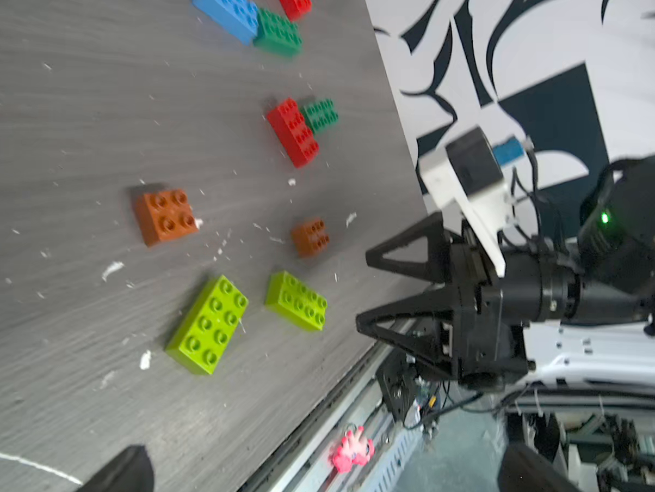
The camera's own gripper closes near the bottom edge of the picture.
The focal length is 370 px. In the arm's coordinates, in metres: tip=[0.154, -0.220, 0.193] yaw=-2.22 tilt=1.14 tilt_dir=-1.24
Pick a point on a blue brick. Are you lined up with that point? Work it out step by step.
Blue brick: at (220, 2)
Going straight down, the gripper lands at: (68, 442)
Gap right in the picture ≈ 0.037 m
Gap up in the picture ≈ 0.350 m
Picture right, in the arm's axes = (cos(yaw), sin(yaw)) = (cos(-2.22), sin(-2.22)) = (-0.605, -0.797)
Picture up, in the arm's axes = (-sin(yaw), cos(yaw)) = (0.797, -0.605)
Move = gap right · picture right + gap up · picture up = 0.037 · (-0.605, -0.797) + 0.350 · (0.797, -0.605) = (0.257, -0.241) m
Target = tip + move = (0.154, -0.220) + (0.257, -0.241) = (0.411, -0.461) m
Distance to move = √(0.257² + (-0.241)²) = 0.352 m
Lined up (within 0.02 m)? 0.352 ≥ 0.02, so no
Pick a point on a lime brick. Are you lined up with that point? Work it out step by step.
Lime brick: at (202, 338)
Going straight down, the gripper lands at: (68, 442)
Gap right in the picture ≈ 0.066 m
Gap up in the picture ≈ 0.062 m
Picture right, in the arm's axes = (cos(yaw), sin(yaw)) = (cos(-2.22), sin(-2.22)) = (-0.605, -0.797)
Picture up, in the arm's axes = (-sin(yaw), cos(yaw)) = (0.797, -0.605)
Move = gap right · picture right + gap up · picture up = 0.066 · (-0.605, -0.797) + 0.062 · (0.797, -0.605) = (0.009, -0.090) m
Target = tip + move = (0.154, -0.220) + (0.009, -0.090) = (0.163, -0.310) m
Distance to move = √(0.009² + (-0.090)²) = 0.090 m
Lined up (within 0.02 m)? 0.090 ≥ 0.02, so no
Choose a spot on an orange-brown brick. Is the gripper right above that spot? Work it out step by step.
Orange-brown brick: at (162, 208)
Going straight down, the gripper lands at: (68, 442)
Gap right in the picture ≈ 0.020 m
Gap up in the picture ≈ 0.138 m
Picture right, in the arm's axes = (cos(yaw), sin(yaw)) = (cos(-2.22), sin(-2.22)) = (-0.605, -0.797)
Picture up, in the arm's axes = (-sin(yaw), cos(yaw)) = (0.797, -0.605)
Move = gap right · picture right + gap up · picture up = 0.020 · (-0.605, -0.797) + 0.138 · (0.797, -0.605) = (0.098, -0.099) m
Target = tip + move = (0.154, -0.220) + (0.098, -0.099) = (0.252, -0.319) m
Distance to move = √(0.098² + (-0.099)²) = 0.139 m
Lined up (within 0.02 m)? 0.139 ≥ 0.02, so no
